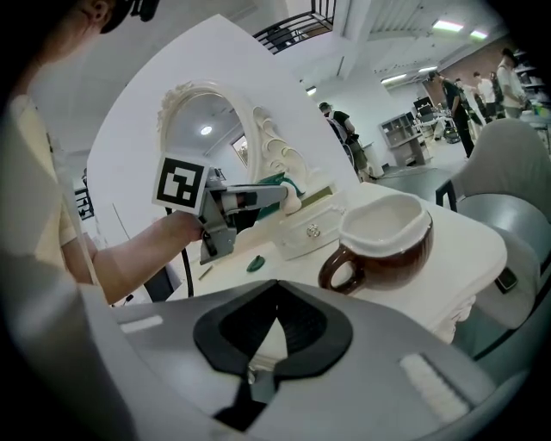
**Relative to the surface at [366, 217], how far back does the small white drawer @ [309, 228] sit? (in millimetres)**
74mm

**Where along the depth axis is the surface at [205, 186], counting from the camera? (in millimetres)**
155mm

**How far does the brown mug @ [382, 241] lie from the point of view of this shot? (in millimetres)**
81mm

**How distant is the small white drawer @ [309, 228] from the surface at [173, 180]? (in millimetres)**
213mm

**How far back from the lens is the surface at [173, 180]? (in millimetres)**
126mm

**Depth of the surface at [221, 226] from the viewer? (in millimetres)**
166mm

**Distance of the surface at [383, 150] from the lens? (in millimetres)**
2377mm

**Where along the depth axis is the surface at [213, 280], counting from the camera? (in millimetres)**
393mm

